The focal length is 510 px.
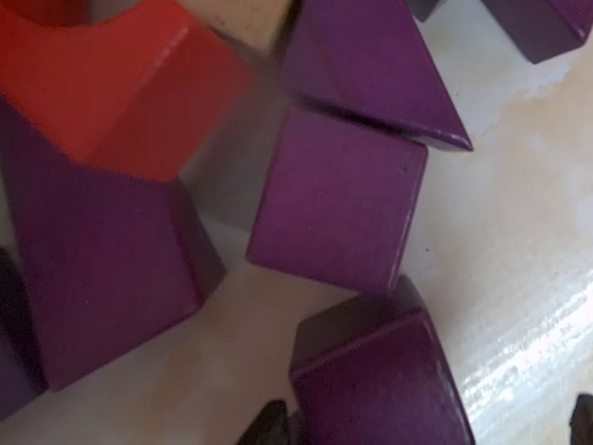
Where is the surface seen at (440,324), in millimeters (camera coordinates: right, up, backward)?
(37, -24, -132)

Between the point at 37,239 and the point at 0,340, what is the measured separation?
0.78 inches

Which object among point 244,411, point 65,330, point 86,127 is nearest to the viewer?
point 86,127

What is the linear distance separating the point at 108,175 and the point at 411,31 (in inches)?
2.66

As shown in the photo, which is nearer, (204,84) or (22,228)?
(204,84)

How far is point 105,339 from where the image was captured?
112 millimetres

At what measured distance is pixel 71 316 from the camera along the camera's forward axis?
0.115m

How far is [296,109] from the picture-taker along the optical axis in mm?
99

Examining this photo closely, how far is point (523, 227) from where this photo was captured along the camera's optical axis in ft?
0.415

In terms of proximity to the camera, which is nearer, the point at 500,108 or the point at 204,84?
the point at 204,84

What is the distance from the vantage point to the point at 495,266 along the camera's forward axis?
0.128m

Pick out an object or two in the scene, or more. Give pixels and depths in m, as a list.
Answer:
- purple cube [378,408]: 0.105 m

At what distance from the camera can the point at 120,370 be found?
0.138 metres

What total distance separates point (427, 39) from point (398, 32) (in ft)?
0.102

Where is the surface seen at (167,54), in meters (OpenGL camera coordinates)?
(-0.020, 0.026, -0.088)

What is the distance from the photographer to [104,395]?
0.139 metres

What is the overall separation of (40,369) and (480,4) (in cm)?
12.5

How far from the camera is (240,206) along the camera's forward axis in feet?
0.431
